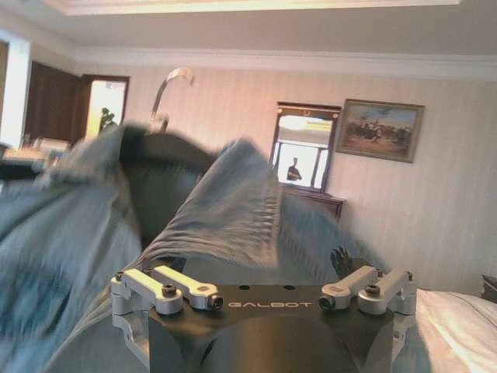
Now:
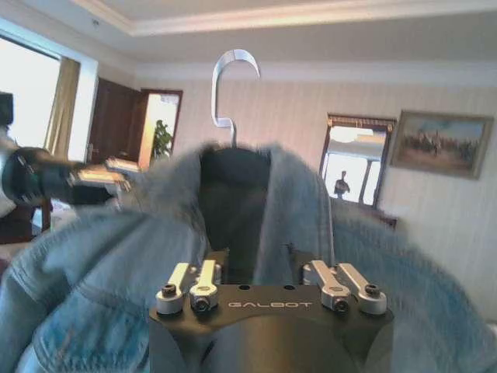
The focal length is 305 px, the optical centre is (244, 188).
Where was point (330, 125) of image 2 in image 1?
[280, 113]
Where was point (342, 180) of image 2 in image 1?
[293, 167]
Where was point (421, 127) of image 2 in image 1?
[363, 114]
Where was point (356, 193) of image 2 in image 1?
[307, 178]
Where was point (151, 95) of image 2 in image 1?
[94, 82]
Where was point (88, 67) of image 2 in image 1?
[19, 49]
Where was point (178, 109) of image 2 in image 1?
[125, 97]
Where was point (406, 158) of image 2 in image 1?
[350, 144]
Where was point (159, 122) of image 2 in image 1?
[105, 110]
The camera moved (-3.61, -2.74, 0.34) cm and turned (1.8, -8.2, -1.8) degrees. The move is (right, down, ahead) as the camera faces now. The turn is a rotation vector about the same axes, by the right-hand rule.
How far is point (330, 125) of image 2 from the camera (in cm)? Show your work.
In image 1: (280, 113)
Lens distortion: small
Corrected for the turn = (280, 113) rotated by (-1.8, 8.2, 1.8) degrees = (327, 123)
Parallax in x = 327 - 330 = -3 px, too small to triangulate
Depth ≈ 360.1 cm
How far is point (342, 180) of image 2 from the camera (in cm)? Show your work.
In image 1: (293, 167)
Lens distortion: small
Corrected for the turn = (293, 167) rotated by (-1.8, 8.2, 1.8) degrees = (340, 178)
Parallax in x = 340 - 342 = -2 px, too small to triangulate
Depth ≈ 354.2 cm
